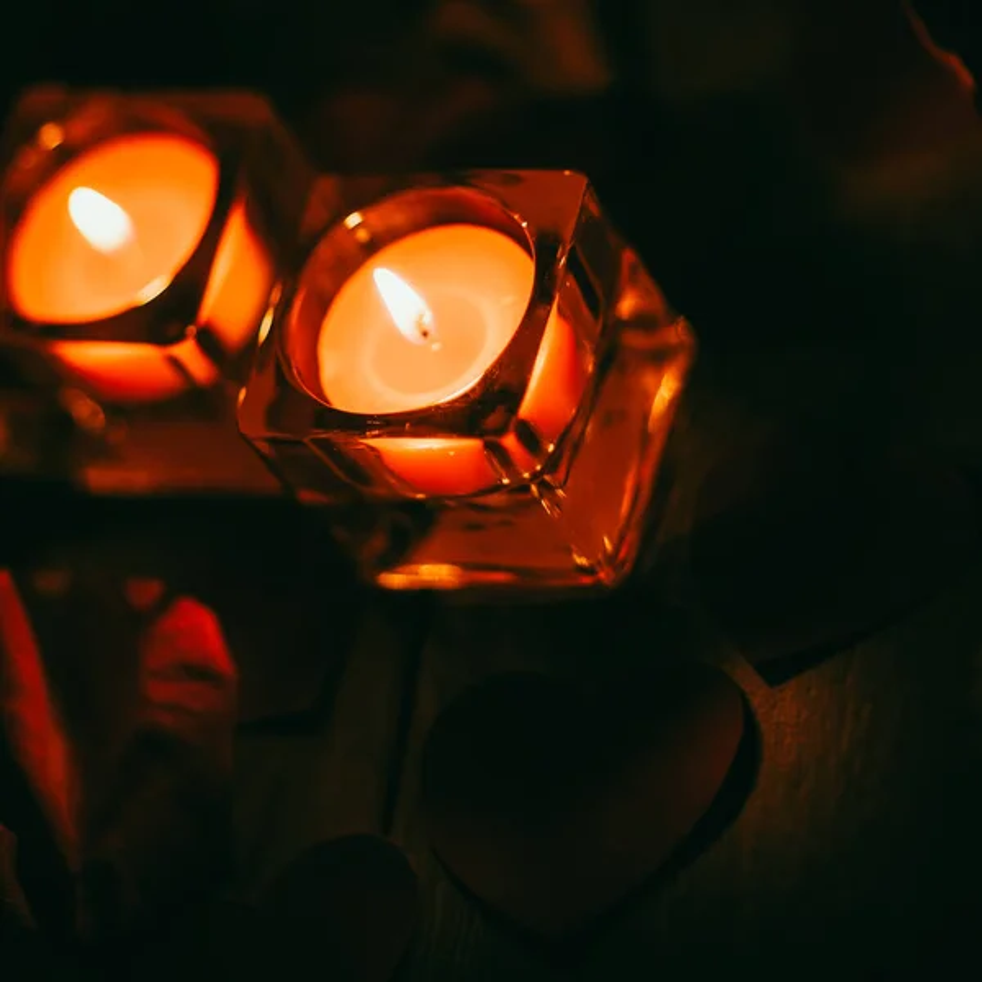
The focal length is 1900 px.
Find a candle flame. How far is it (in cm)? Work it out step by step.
Pixel: (406, 308)
Edges: (377, 269), (434, 346)
Size in pixels = √((434 − 377)² + (346 − 269)²) = 96 px
Physical size ≈ 1.4 cm
Distance from the camera = focal length × physical size / size in pixels = 1900 × 1.4 / 96 = 27.7 cm
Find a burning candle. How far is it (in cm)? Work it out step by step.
Pixel: (442, 349)
Edges: (400, 241), (498, 480)
Size in pixels = √((498 − 400)² + (480 − 241)²) = 258 px
Physical size ≈ 3.9 cm
Distance from the camera = focal length × physical size / size in pixels = 1900 × 3.9 / 258 = 28.7 cm
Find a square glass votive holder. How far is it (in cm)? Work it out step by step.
Pixel: (472, 380)
Edges: (315, 190), (626, 573)
Size in pixels = √((626 − 315)² + (573 − 190)²) = 493 px
Physical size ≈ 7.4 cm
Distance from the camera = focal length × physical size / size in pixels = 1900 × 7.4 / 493 = 28.5 cm
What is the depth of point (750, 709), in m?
0.264
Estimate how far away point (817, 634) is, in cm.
26.4
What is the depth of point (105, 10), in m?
0.350
